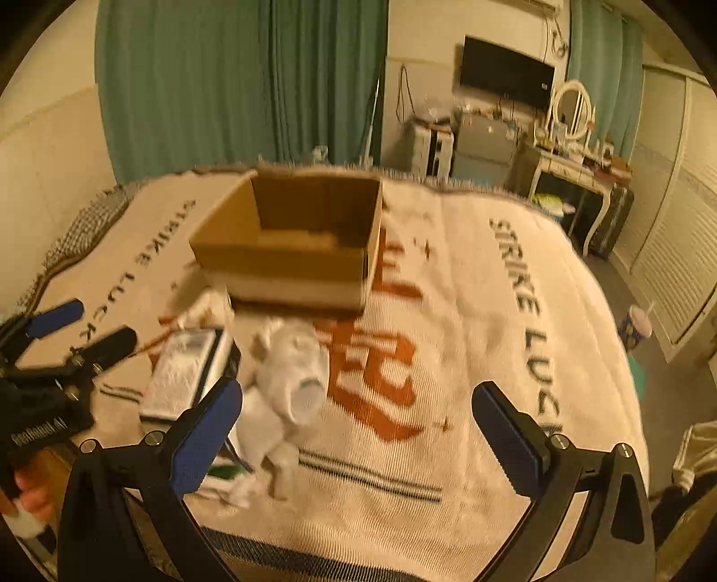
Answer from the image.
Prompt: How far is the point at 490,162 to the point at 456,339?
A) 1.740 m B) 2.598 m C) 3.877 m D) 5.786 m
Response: A

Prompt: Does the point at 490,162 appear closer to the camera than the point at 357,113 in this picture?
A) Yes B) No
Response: A

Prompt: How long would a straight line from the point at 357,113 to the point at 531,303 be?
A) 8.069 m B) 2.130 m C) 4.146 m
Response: B

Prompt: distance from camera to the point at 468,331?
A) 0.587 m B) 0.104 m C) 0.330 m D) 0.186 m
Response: C

